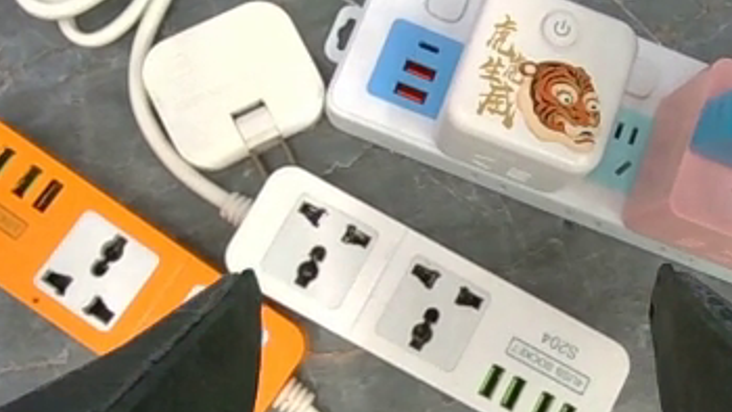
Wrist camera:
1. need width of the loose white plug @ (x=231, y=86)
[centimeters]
Roughly 6 centimeters
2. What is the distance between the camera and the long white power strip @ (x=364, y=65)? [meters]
Roughly 0.36 meters
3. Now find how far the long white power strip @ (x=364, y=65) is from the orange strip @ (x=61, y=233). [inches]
Roughly 5 inches
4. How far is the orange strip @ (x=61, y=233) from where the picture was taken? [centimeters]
Roughly 33 centimeters
